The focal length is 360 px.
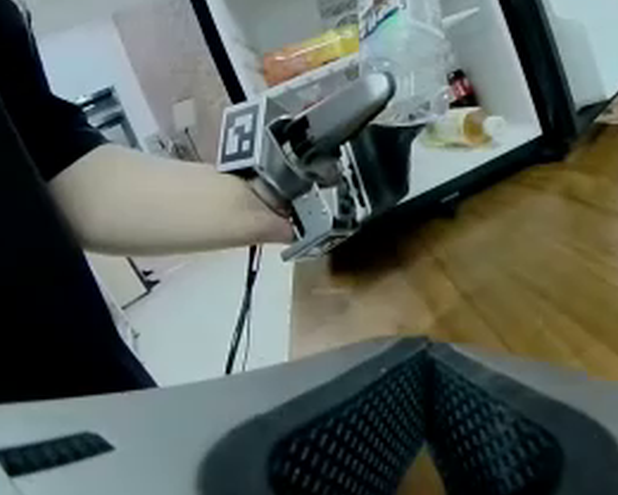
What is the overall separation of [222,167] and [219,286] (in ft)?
9.316

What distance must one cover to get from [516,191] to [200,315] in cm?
265.6

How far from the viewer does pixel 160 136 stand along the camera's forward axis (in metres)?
4.870

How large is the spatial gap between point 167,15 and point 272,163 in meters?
4.410

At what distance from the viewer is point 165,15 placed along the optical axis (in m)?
3.617

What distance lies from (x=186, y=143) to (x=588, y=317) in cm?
530.8

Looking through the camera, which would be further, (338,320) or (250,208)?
(338,320)

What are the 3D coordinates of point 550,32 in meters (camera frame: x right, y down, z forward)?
(0.322, -0.293, 0.357)

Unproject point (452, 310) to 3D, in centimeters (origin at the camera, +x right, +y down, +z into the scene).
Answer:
(13.8, 6.7, 34.3)

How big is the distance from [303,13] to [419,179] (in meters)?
0.399

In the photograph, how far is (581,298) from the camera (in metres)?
0.252

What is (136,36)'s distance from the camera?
4.042 metres

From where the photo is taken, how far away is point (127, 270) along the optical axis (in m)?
3.818

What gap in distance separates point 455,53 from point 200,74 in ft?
12.982

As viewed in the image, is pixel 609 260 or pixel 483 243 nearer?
pixel 609 260

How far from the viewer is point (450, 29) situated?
0.554 m

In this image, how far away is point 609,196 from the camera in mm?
321

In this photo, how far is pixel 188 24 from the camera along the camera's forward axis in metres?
3.503

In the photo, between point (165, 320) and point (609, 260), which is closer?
point (609, 260)

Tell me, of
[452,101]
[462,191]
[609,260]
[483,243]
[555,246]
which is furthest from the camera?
[452,101]

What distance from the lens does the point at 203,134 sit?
4.858 m

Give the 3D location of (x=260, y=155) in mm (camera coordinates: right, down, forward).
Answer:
(-44, -77, 314)

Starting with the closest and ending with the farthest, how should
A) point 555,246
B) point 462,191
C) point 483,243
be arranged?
1. point 555,246
2. point 483,243
3. point 462,191
